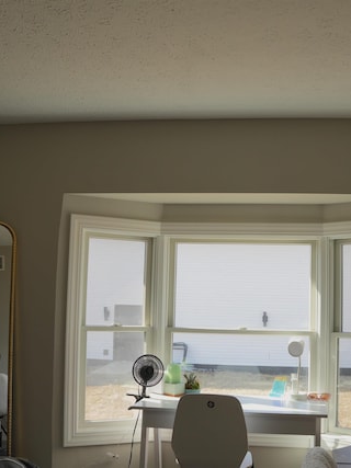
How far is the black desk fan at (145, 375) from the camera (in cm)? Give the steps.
Edge pixels: (145, 353), (145, 398)
Real size ≈ 30.5 cm
Size in pixels = 398 - 353 = 45 px
Focal length ≈ 770 px
Distance = focal length × real size / size in pixels = 770 × 30.5 / 45 = 521.9 cm
